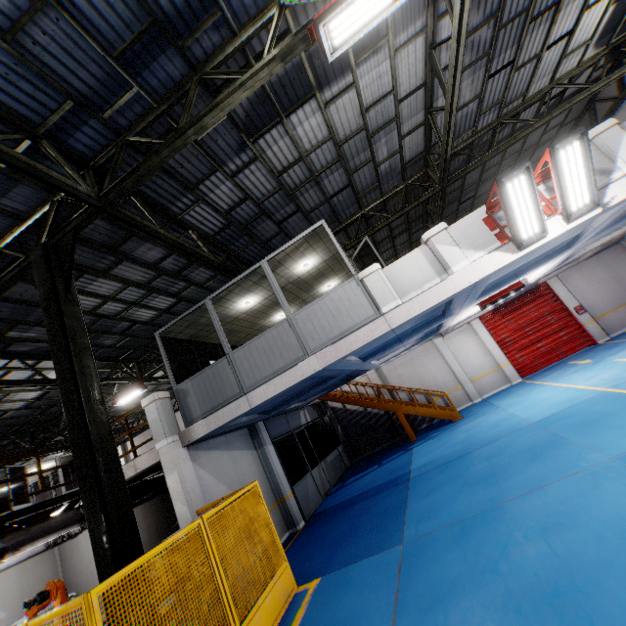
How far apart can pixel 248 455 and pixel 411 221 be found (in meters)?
12.8

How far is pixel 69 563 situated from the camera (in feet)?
43.8

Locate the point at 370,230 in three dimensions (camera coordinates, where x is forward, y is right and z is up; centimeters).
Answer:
(1213, 222, 320)

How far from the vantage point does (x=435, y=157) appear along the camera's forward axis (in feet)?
38.5

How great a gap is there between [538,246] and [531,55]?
23.5 feet

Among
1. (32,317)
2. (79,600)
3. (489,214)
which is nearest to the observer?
(79,600)

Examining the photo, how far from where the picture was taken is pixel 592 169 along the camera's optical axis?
19.1ft

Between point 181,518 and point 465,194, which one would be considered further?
point 465,194

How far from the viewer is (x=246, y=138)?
7.35m

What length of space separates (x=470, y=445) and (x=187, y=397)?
8814 millimetres

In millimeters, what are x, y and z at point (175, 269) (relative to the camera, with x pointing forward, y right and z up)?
(10453, -4590, 1454)

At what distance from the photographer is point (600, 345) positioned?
48.0 feet

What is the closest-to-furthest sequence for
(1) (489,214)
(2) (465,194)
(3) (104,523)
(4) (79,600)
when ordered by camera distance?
(4) (79,600) < (3) (104,523) < (1) (489,214) < (2) (465,194)

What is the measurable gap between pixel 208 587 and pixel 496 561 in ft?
14.2

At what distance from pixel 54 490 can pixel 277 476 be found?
15.2 meters

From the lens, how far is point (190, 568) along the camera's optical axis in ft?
15.9

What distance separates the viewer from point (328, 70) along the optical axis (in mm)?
6902

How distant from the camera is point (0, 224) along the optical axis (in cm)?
656

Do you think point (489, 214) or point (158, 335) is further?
point (158, 335)

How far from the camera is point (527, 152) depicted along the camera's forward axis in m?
14.8

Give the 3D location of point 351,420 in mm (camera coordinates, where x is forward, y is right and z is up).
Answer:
(18594, 2295, -6363)

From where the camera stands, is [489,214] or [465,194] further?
[465,194]

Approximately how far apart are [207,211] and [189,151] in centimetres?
200
